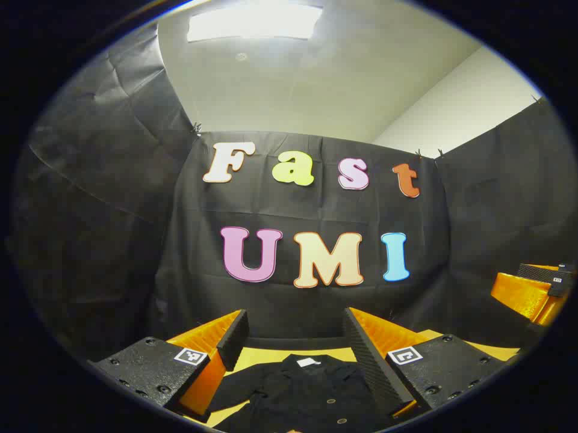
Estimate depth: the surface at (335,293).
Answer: ~77.4cm
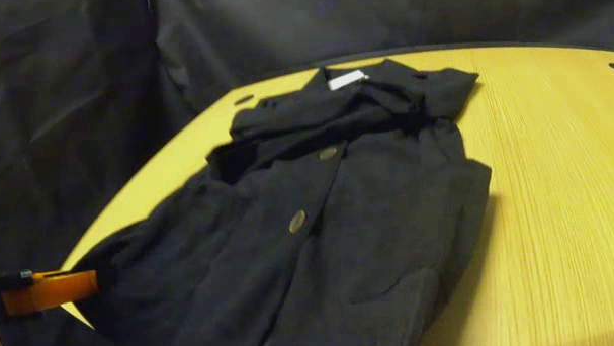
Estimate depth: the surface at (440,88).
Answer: ~45.6cm
